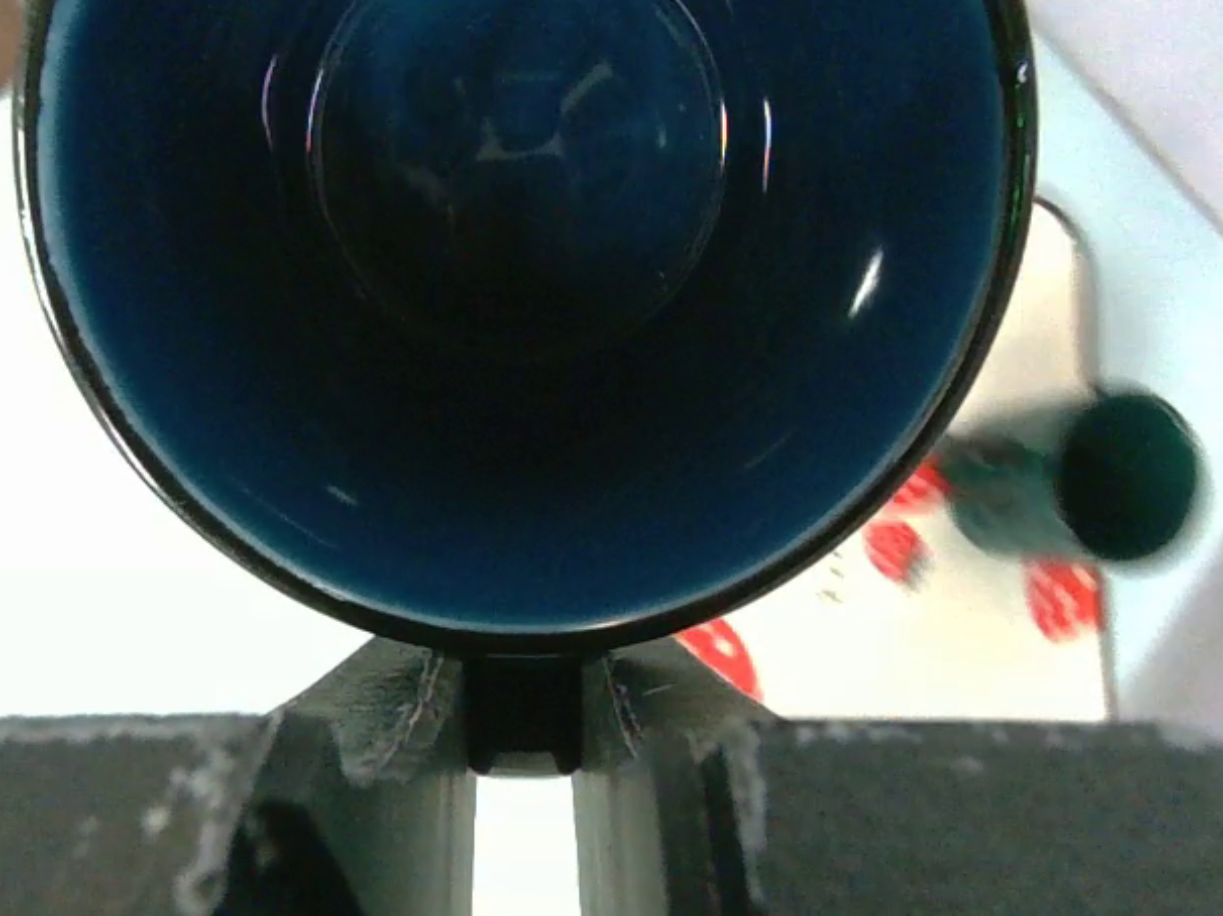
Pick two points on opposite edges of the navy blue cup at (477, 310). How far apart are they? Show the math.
True size ≈ 9.7 cm
Endpoints: (47, 310), (1002, 310)
Size in pixels = 1002 - 47 = 955 px
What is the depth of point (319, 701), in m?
0.08
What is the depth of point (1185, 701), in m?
0.52
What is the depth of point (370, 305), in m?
0.14
